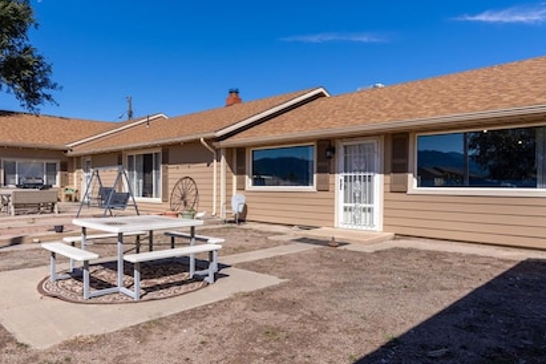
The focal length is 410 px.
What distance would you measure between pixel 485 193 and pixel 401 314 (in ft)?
15.0

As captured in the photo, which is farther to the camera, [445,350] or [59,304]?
[59,304]

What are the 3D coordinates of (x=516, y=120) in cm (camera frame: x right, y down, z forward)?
(408, -105, 729)

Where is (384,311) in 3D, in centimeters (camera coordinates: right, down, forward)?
(109, 129, 416)

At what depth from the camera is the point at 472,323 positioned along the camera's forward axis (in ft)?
12.6

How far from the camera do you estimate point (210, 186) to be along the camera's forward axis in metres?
12.2

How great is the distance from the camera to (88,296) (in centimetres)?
423

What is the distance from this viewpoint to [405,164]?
28.5 feet

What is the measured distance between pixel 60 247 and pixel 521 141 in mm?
7430

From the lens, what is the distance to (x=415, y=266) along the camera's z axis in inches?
247

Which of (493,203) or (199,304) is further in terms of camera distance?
(493,203)

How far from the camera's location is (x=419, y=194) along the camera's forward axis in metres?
8.56

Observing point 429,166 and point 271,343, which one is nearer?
point 271,343

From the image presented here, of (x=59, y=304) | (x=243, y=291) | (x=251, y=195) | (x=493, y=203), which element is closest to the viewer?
(x=59, y=304)

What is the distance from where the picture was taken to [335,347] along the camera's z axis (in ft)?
10.7

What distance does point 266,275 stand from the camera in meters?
5.55

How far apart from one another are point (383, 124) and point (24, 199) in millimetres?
11465

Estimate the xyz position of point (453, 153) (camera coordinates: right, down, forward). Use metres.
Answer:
(3.41, -0.55, 8.11)

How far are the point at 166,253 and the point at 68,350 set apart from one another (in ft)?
5.56

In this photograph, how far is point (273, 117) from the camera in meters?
12.8

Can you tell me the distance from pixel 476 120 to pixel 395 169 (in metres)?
1.88

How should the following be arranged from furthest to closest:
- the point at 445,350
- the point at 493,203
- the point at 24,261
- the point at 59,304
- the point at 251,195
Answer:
1. the point at 251,195
2. the point at 493,203
3. the point at 24,261
4. the point at 59,304
5. the point at 445,350

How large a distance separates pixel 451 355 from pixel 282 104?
10506 mm
